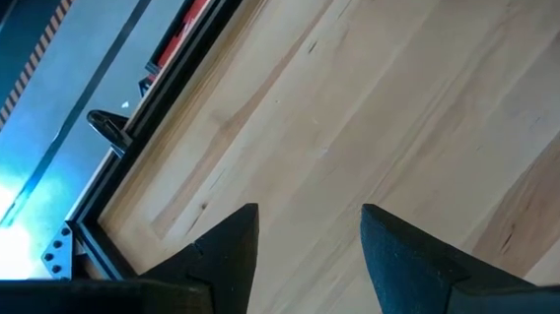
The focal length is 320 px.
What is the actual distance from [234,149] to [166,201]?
0.340ft

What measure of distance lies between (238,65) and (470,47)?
0.224 metres

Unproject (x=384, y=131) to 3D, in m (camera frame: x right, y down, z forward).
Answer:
(0.092, -0.023, 0.282)

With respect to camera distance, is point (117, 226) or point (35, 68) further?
point (35, 68)

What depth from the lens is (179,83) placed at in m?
0.374

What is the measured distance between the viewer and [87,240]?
1.248 feet

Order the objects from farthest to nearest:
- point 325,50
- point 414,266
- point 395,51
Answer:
point 325,50
point 395,51
point 414,266

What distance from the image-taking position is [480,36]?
262mm

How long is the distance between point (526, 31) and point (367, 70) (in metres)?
0.126

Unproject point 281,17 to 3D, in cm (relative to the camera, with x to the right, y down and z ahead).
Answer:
(0.2, -14.8, 33.9)

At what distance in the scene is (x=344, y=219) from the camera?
0.285m

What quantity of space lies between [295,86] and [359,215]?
5.54 inches

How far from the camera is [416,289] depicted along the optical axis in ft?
0.230

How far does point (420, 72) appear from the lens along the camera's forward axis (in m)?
0.277

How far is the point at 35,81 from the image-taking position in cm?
204.7

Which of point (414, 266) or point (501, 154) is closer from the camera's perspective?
point (414, 266)

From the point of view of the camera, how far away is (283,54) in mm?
332

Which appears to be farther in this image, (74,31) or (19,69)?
(19,69)

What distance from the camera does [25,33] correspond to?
7.100 feet

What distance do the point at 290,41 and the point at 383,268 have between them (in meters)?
0.287

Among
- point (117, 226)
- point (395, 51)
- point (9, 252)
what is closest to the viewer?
point (395, 51)

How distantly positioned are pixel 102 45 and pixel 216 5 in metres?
1.810

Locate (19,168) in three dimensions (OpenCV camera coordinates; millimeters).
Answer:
(-1637, 75, 2008)
